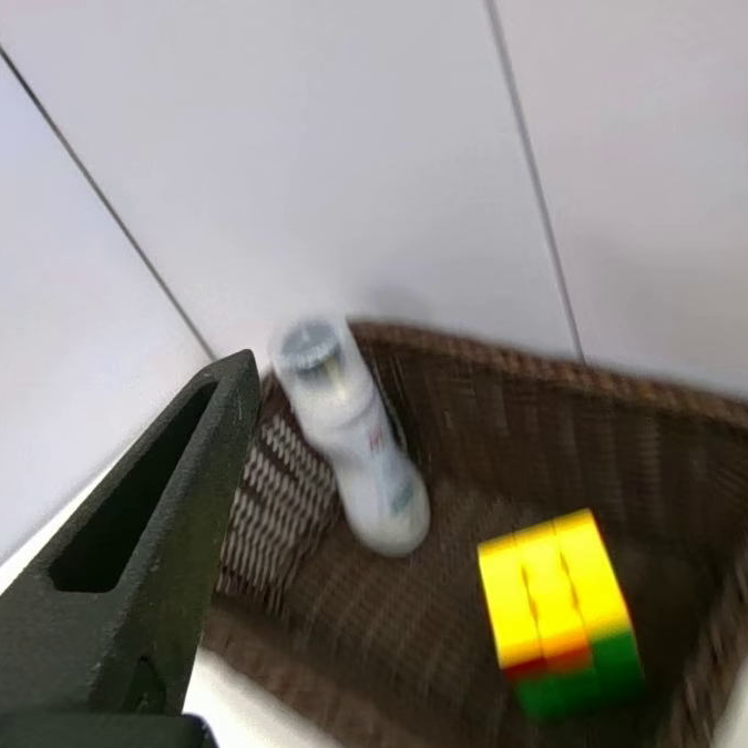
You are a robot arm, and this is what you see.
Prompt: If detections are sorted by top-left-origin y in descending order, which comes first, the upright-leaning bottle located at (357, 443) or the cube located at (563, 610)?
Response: The cube.

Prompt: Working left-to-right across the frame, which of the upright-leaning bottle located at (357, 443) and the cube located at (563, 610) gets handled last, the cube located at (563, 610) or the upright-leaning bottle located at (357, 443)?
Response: The cube.

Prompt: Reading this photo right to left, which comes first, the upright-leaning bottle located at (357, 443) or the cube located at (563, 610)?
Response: The cube.

